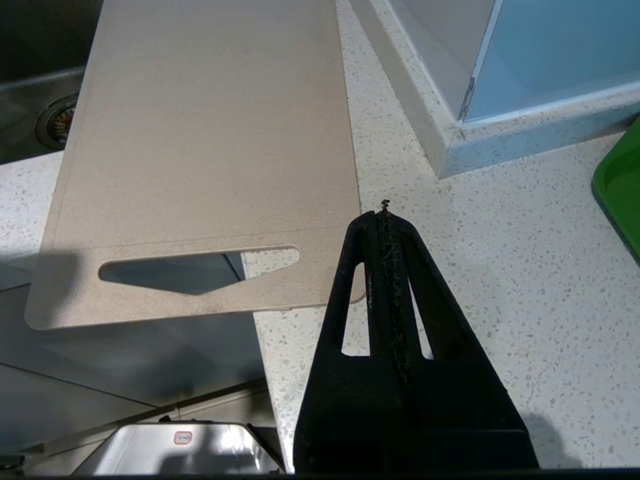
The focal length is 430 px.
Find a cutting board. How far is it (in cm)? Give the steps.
Pixel: (205, 133)
Opposite edges: (61, 165), (355, 165)
Apparent size = 355 - 61 = 294 px
Real size: about 25.1 cm
Distance from the camera = focal length * real size / apparent size = 430 * 25.1 / 294 = 36.7 cm
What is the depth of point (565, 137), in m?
0.35
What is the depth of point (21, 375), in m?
0.56
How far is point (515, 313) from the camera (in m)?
0.30
